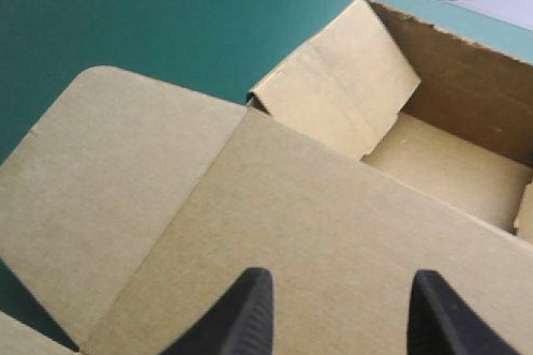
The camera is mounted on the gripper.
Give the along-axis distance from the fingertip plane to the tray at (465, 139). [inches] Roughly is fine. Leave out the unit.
16
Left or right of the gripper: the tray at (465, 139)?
right
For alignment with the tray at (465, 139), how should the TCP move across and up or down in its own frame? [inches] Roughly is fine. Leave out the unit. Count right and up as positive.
(5, -3)
